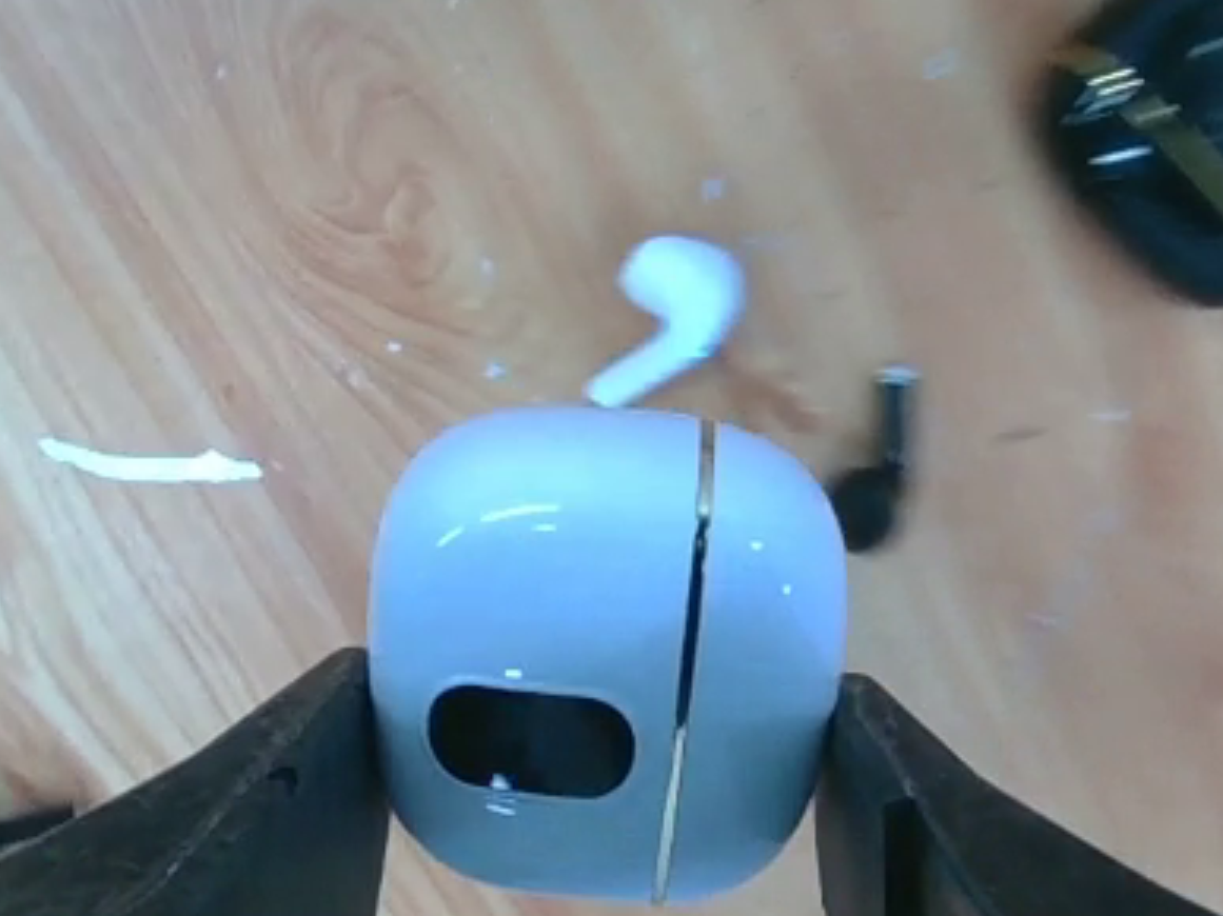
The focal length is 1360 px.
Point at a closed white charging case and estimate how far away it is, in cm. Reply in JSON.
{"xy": [605, 652], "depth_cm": 11.5}
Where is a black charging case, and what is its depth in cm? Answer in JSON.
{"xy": [1205, 77], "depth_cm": 20.0}
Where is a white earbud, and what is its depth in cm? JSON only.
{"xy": [671, 314], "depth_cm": 21.3}
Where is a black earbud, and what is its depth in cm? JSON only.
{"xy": [873, 497], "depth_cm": 23.5}
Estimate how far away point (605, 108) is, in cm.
21.0
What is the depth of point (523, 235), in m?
0.21
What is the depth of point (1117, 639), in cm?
25.8
